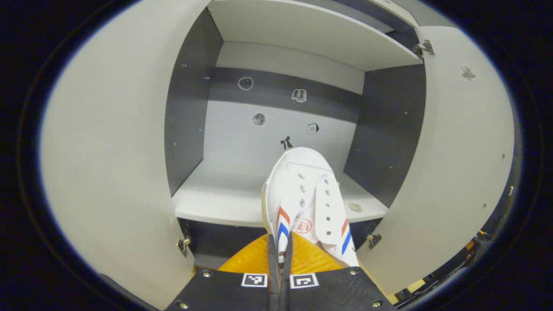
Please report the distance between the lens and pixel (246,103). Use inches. 11
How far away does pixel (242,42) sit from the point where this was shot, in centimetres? 23
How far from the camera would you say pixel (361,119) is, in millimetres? 310
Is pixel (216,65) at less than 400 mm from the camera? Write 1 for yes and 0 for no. 1
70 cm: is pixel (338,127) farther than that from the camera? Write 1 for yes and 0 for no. 0
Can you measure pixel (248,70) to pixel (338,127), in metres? 0.22
